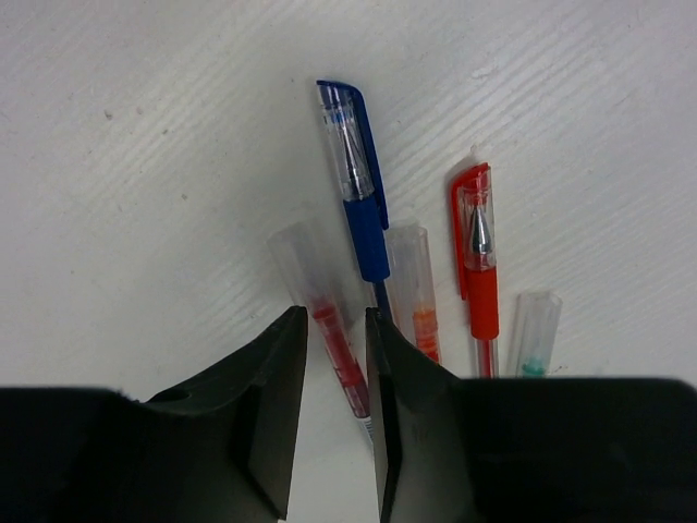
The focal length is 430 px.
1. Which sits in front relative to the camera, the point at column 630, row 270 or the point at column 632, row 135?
the point at column 632, row 135
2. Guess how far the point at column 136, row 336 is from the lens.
roughly 158 mm
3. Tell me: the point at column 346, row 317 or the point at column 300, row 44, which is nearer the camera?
the point at column 300, row 44
